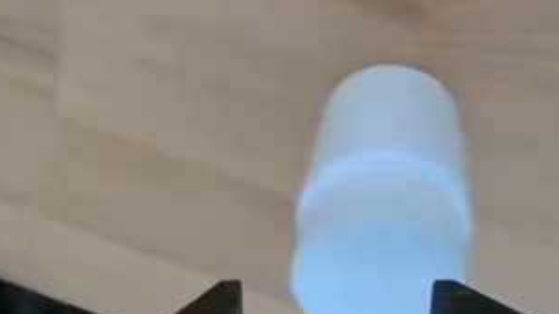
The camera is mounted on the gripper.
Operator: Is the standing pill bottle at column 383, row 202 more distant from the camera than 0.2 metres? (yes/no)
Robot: No
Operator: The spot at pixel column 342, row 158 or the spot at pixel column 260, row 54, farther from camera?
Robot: The spot at pixel column 260, row 54
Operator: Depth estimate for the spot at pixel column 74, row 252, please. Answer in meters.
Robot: 0.231 metres
